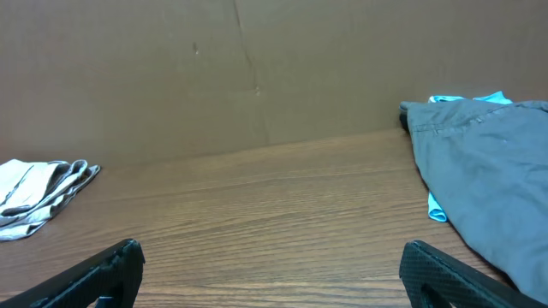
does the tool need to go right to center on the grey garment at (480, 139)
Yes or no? Yes
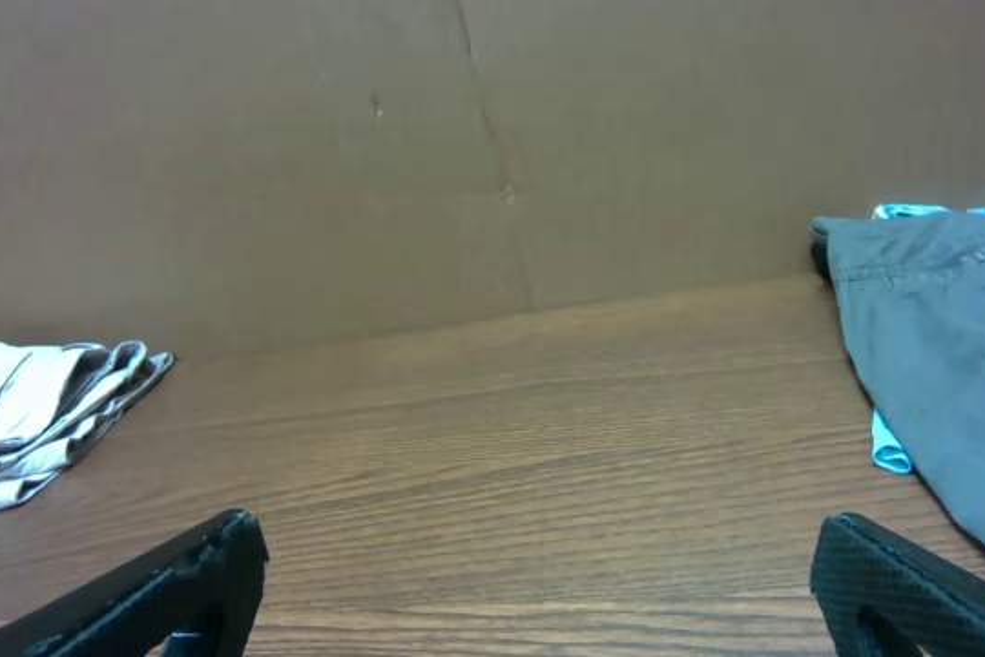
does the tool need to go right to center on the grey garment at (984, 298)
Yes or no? Yes
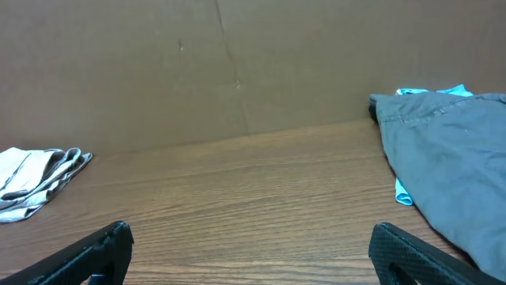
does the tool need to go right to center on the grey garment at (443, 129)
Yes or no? Yes
